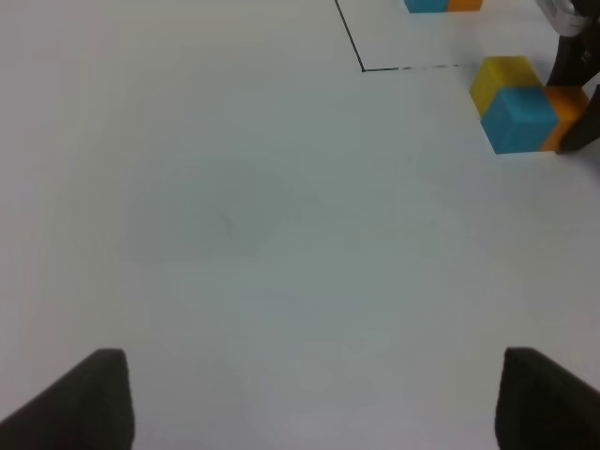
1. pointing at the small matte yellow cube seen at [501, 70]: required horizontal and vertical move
Right: 16.6 cm / up: 0.8 cm.
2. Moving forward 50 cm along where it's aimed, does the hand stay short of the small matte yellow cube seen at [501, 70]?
No.
